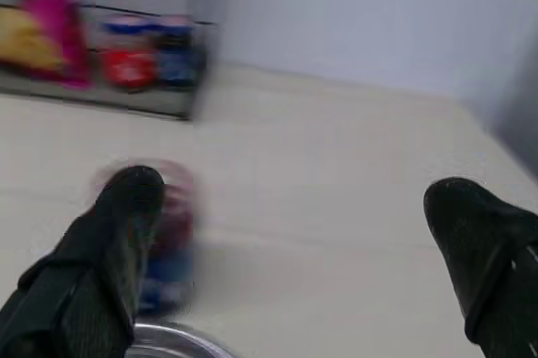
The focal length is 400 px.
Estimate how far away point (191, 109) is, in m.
0.498
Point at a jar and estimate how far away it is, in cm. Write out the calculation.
Position in the image: (128, 55)
Opposite edges: (125, 15), (131, 91)
Apparent span = √((131 − 125)² + (91 − 15)²) = 76 px
Real span ≈ 9.4 cm
Depth = focal length × real span ÷ apparent span = 400 × 9.4 ÷ 76 = 49.5 cm
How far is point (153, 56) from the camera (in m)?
0.501
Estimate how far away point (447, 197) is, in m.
0.095
